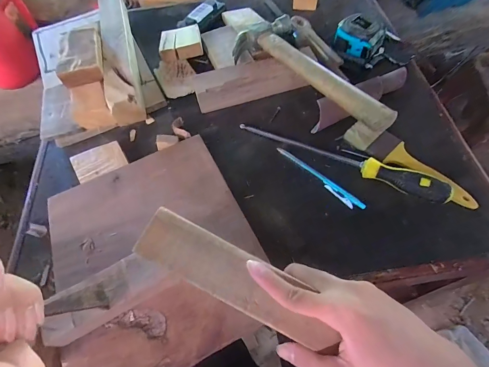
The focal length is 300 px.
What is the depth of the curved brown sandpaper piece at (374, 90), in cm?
44.1
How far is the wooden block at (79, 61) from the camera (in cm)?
45.7
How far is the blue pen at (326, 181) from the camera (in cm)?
40.0
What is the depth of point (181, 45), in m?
0.508
